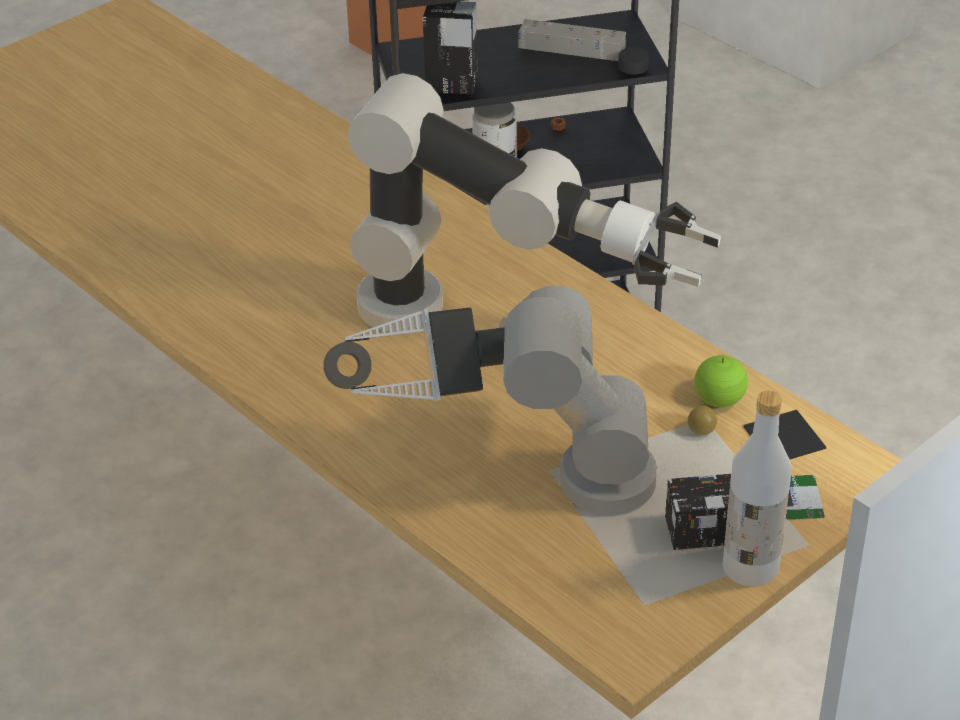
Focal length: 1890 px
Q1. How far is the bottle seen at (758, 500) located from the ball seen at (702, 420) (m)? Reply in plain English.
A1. approx 0.32 m

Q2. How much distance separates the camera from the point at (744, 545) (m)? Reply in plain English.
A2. 2.48 m from the camera.

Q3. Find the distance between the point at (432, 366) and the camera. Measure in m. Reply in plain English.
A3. 2.57 m from the camera.

